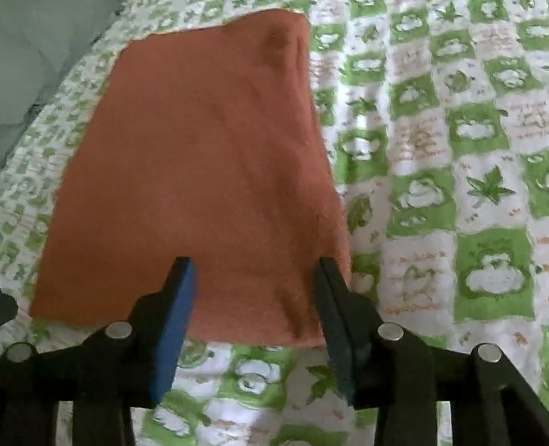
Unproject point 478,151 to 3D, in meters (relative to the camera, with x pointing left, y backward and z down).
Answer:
(-0.120, -0.174, -0.038)

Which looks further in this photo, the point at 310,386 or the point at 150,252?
the point at 150,252

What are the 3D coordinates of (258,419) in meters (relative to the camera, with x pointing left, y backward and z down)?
(0.007, -0.164, 0.106)

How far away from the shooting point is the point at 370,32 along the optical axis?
0.28 meters

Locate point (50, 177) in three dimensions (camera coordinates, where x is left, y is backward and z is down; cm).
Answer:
(27.6, -36.0, -4.9)

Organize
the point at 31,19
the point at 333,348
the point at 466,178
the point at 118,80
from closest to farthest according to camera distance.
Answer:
1. the point at 333,348
2. the point at 466,178
3. the point at 118,80
4. the point at 31,19

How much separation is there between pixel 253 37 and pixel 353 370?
0.28m

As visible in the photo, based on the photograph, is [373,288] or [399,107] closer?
[373,288]

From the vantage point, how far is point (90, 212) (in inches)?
9.16

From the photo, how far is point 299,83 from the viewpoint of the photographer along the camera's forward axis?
21.2 cm

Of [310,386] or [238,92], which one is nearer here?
[310,386]

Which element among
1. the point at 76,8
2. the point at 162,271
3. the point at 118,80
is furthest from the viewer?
the point at 76,8

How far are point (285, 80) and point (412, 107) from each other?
9.2 centimetres

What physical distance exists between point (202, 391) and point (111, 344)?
123 millimetres

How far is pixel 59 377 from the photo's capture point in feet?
0.22

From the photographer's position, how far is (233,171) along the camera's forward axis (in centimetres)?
20.2

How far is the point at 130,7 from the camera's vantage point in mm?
507

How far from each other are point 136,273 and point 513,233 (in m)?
0.21

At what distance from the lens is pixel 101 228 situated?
22.3cm

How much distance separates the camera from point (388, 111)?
0.23m

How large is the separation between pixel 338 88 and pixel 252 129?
0.10 metres

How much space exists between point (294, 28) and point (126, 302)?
0.24 meters

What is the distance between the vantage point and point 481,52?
0.21 meters
